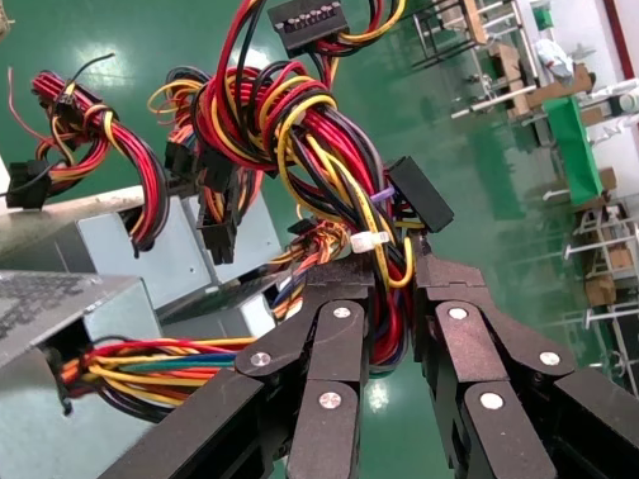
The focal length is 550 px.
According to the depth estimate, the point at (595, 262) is 6.09 meters from the camera.
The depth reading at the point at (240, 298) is 0.41 meters.
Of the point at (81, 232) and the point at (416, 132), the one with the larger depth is the point at (416, 132).
